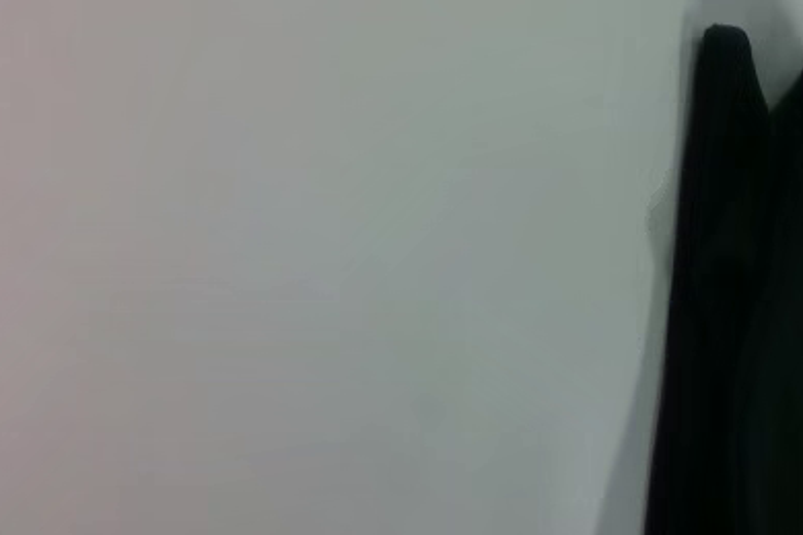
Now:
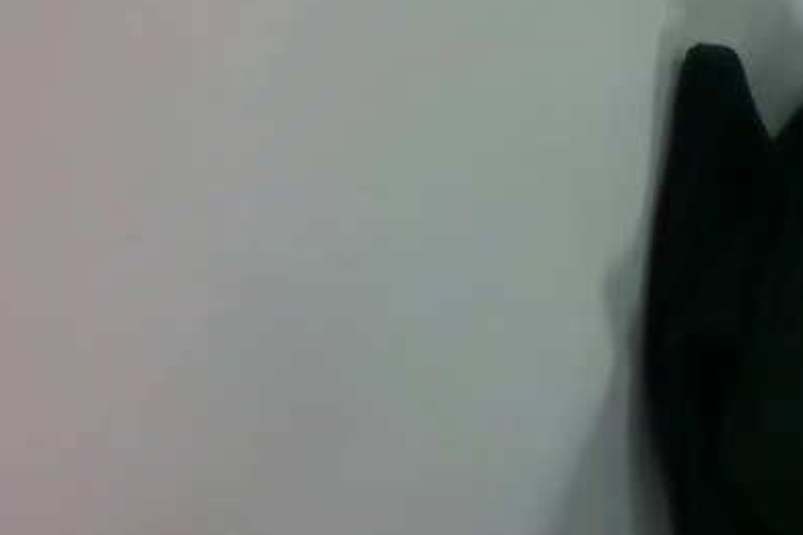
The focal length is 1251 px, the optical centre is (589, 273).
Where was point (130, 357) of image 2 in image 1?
[330, 226]
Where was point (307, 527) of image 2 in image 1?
[450, 373]
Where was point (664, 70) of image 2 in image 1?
[686, 44]
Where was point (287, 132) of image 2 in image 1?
[422, 67]
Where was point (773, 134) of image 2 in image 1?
[771, 103]
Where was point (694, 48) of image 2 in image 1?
[711, 28]
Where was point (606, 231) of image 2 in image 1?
[646, 174]
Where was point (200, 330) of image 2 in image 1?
[373, 213]
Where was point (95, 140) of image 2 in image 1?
[300, 59]
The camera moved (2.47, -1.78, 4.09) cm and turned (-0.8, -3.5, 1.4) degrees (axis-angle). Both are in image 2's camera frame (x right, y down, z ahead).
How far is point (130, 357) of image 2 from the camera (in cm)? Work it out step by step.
Same point in image 1: (330, 226)
Lens distortion: small
With the camera's turn undone = (330, 226) rotated by (0.8, 3.5, -1.4) degrees = (407, 214)
Disparity in x = 407 - 130 = 277 px
Pixels from centre = 407 - 589 = -182 px
Depth = (focal length * move right - pixels from centre * move ahead) / disparity = (1251 * 2.47 - (-182) * 4.09) / 277 = (3089.97 - (-744.38)) / 277 = 3834.35 / 277 = 13.8 cm
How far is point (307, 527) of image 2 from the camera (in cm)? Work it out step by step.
Same point in image 1: (450, 373)
Lens distortion: small
With the camera's turn undone = (450, 373) rotated by (0.8, 3.5, -1.4) degrees = (529, 357)
Disparity in x = 529 - 307 = 222 px
Pixels from centre = 529 - 589 = -60 px
Depth = (focal length * move right - pixels from centre * move ahead) / disparity = (1251 * 2.47 - (-60) * 4.09) / 222 = (3089.97 - (-245.4)) / 222 = 3335.37 / 222 = 15.0 cm
